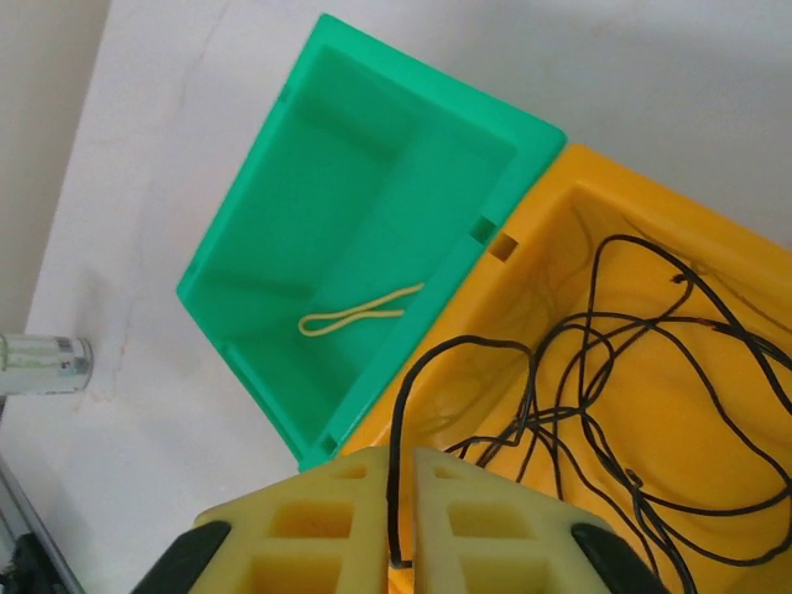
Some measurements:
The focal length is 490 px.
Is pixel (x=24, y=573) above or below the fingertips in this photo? below
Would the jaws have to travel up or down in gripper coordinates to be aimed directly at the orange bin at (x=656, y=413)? down
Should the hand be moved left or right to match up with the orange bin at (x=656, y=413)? right
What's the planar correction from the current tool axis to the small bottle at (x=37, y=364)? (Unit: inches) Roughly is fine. left by 12 inches; down by 6 inches
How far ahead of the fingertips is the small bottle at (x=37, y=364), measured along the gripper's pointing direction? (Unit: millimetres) 252 millimetres
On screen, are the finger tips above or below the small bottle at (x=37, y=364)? below
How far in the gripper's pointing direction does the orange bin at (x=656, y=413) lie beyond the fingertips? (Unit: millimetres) 72 millimetres
